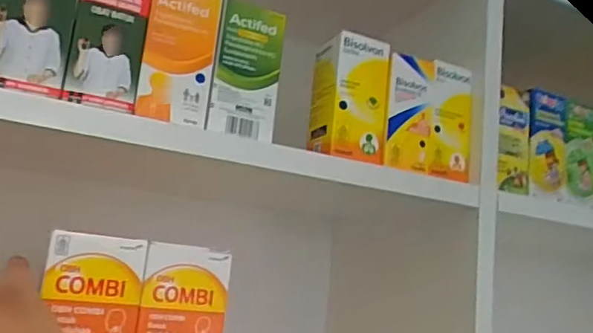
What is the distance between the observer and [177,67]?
0.401 metres

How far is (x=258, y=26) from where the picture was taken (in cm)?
42.7

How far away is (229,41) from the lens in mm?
415

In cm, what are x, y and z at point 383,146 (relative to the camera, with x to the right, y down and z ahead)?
(7.1, -1.7, 45.9)

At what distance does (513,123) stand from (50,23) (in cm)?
39.4

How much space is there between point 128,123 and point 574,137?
425mm

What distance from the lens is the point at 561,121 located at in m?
0.548

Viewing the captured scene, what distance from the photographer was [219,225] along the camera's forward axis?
702mm

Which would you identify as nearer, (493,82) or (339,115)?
(339,115)

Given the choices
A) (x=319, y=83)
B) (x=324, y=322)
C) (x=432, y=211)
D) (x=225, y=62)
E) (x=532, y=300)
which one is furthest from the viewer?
(x=532, y=300)

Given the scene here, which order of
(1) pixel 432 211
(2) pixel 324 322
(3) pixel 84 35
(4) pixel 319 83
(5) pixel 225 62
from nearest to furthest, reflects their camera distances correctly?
(3) pixel 84 35 < (5) pixel 225 62 < (4) pixel 319 83 < (1) pixel 432 211 < (2) pixel 324 322

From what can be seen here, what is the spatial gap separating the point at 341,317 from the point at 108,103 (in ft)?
1.256

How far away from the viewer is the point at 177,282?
1.254ft

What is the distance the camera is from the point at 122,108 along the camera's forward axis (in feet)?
1.244

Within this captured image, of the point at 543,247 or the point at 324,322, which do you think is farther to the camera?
the point at 543,247

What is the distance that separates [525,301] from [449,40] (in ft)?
2.520

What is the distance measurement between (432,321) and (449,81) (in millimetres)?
217

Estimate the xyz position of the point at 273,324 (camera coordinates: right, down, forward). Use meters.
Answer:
(-0.029, 0.195, 0.696)

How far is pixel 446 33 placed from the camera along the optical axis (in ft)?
1.816

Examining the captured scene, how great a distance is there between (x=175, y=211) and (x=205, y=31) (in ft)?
1.108

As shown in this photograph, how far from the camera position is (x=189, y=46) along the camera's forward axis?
0.407 metres

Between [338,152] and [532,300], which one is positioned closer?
[338,152]

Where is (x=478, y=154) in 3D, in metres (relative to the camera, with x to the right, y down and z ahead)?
(0.159, -0.011, 0.490)
